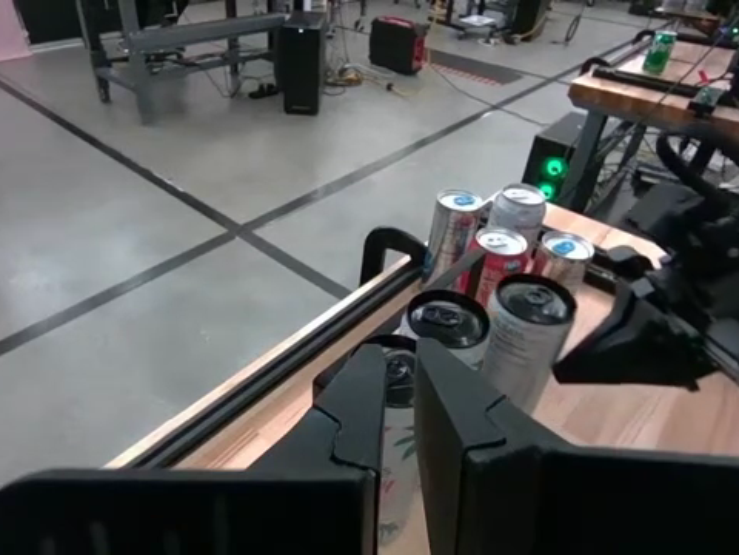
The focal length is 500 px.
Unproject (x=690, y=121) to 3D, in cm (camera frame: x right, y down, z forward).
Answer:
(91.1, -44.5, 147.0)

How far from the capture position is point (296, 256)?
2178 millimetres

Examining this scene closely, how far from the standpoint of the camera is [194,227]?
7.514 feet

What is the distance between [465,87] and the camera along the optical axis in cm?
442.5

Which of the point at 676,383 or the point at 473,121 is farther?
the point at 473,121

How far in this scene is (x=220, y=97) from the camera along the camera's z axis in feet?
12.084

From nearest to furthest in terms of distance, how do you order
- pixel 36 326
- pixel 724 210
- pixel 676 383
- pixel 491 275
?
pixel 724 210 < pixel 676 383 < pixel 491 275 < pixel 36 326

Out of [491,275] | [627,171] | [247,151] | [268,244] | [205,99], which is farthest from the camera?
[205,99]

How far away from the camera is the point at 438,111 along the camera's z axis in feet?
12.645

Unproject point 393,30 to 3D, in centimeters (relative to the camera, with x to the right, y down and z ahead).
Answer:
(20.4, -220.0, 445.7)

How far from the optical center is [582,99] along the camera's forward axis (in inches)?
63.88

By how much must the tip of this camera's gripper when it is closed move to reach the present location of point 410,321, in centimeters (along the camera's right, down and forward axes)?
(2.1, 0.7, 20.0)

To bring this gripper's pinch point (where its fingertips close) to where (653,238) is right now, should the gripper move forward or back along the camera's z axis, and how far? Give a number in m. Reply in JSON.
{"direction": "forward", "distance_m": 0.196}

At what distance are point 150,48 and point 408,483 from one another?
3423 mm

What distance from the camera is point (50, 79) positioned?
369.2cm

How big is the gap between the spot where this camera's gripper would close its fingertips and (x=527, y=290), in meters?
0.257

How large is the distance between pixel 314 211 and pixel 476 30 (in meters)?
4.067

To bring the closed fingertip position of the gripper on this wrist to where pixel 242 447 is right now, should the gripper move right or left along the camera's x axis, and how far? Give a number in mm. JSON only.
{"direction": "left", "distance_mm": 121}

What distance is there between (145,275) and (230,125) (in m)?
1.692

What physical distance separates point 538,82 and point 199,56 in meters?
3.024

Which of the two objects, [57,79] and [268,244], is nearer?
[268,244]

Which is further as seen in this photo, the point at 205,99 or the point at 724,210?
the point at 205,99

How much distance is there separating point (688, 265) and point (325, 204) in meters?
2.342

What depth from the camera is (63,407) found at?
1411mm

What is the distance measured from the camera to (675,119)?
1488mm

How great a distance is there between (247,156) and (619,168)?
6.667 ft

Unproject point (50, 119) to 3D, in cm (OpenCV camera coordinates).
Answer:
(-209.3, -103.4, 311.9)
